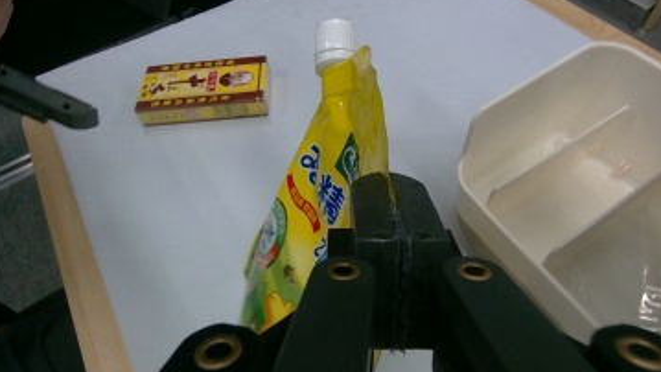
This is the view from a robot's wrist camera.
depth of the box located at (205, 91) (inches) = 15
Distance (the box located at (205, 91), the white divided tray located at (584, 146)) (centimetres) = 32
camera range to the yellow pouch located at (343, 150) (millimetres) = 154
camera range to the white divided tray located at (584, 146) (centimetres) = 29
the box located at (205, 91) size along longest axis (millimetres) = 123
